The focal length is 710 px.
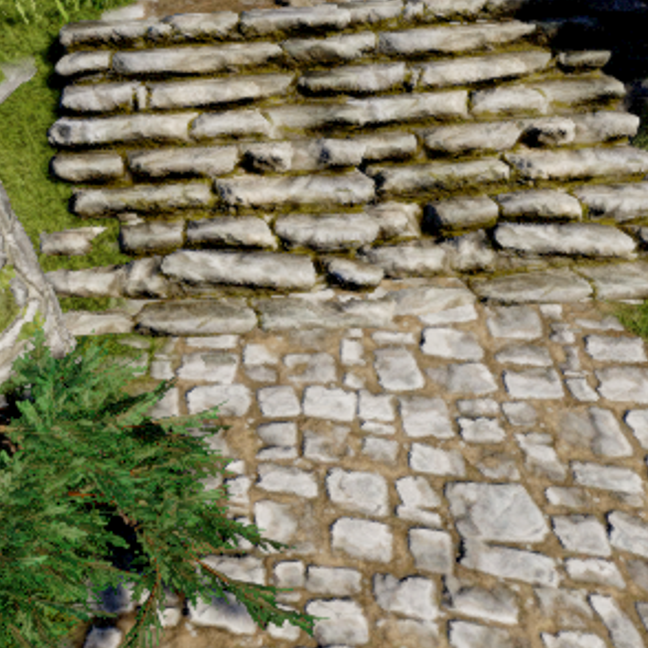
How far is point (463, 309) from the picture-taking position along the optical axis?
18.0 feet

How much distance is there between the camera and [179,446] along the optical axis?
394 cm

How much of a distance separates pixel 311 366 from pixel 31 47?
14.0 ft

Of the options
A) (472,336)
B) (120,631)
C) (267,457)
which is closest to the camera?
(120,631)

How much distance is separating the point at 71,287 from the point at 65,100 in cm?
184

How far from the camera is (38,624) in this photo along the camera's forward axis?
2.46 m

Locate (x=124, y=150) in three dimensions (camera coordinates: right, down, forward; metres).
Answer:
(-1.71, -1.47, 5.79)

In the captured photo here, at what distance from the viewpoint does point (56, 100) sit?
19.9 feet

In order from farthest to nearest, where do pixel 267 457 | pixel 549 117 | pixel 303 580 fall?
1. pixel 549 117
2. pixel 267 457
3. pixel 303 580

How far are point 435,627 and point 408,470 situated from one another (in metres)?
1.00

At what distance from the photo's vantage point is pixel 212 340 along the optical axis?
5080 millimetres

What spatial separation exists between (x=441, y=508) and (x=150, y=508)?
169cm

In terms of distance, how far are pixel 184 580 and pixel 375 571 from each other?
1046mm

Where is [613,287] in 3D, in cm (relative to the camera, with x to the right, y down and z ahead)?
(205, -27, 571)

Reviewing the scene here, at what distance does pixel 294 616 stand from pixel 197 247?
9.91 ft

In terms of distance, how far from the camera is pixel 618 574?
400 centimetres

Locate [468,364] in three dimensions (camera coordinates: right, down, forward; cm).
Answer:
(93, 28, 511)

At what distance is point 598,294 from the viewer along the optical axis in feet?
18.8

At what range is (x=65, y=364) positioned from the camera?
12.9 feet

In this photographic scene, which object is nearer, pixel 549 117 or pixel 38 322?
pixel 38 322

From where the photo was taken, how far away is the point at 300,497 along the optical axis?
161 inches

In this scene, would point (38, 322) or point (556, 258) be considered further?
point (556, 258)
